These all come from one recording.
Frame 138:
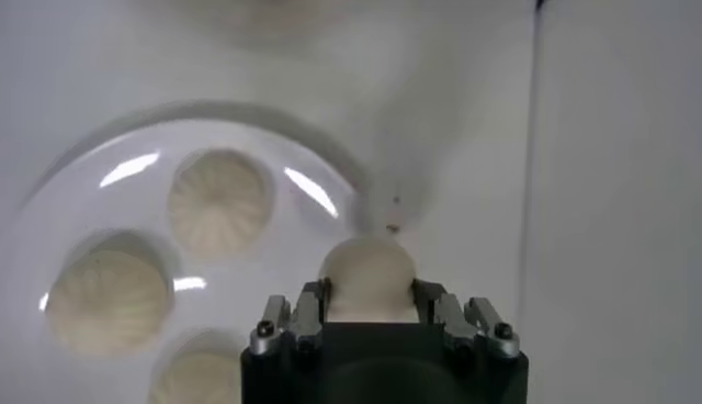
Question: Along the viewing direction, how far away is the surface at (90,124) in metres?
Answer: Close to 0.320 metres.

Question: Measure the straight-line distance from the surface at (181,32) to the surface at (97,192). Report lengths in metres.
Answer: ~0.168 metres

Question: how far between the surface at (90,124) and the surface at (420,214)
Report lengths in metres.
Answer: The distance is about 0.332 metres.

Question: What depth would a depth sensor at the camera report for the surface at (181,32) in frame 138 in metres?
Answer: It's about 0.341 metres away.

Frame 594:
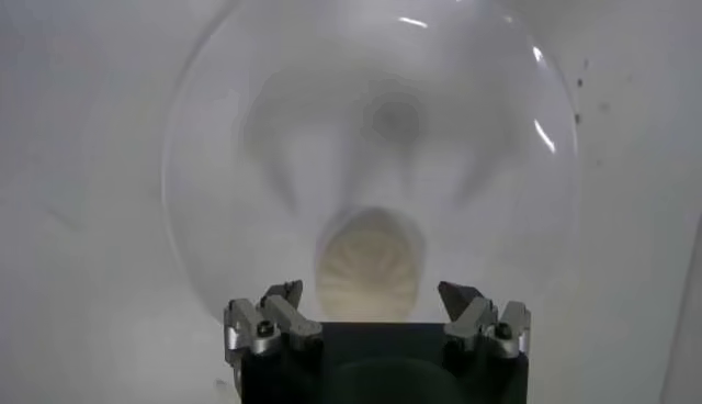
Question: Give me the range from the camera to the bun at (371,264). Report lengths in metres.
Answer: 0.293 metres.

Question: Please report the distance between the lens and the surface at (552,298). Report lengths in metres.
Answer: Estimated at 0.325 metres.

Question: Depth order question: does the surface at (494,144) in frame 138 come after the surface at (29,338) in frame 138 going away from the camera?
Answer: Yep.

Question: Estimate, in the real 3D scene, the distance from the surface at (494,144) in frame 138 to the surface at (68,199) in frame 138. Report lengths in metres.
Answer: Roughly 0.428 metres in a straight line.

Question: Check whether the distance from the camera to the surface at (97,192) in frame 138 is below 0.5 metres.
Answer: Yep.

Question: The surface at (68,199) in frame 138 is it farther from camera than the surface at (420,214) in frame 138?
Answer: Nope.

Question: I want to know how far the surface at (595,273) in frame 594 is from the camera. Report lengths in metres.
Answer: Depth: 0.329 metres.

